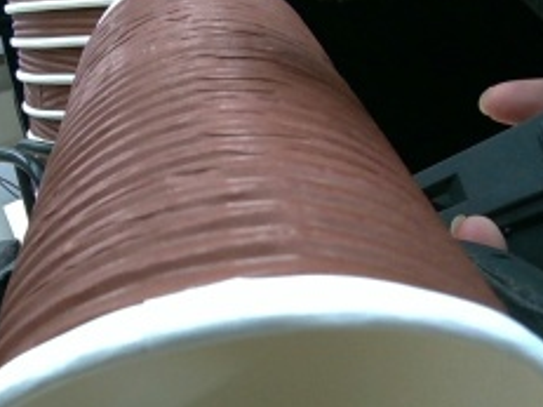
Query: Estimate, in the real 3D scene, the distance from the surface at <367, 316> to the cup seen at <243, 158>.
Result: 2.4 cm
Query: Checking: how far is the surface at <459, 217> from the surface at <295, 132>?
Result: 8.8 cm
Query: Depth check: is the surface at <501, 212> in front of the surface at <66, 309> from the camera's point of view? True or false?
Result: false
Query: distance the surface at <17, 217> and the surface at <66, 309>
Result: 47.0 cm
